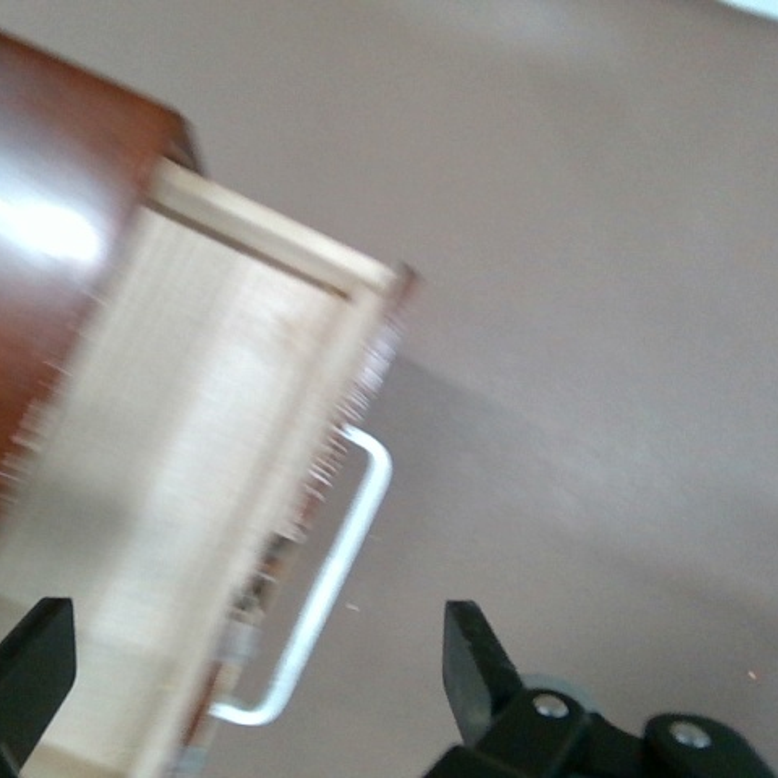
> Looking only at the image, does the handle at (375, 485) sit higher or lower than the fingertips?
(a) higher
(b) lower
a
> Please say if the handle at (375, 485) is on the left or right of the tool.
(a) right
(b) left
a
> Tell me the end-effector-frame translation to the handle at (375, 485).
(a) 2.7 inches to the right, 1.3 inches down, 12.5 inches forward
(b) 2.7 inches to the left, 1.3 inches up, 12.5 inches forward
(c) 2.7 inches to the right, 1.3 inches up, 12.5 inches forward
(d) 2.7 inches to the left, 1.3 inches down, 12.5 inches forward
a
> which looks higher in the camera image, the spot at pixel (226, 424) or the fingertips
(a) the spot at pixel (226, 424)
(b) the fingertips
a
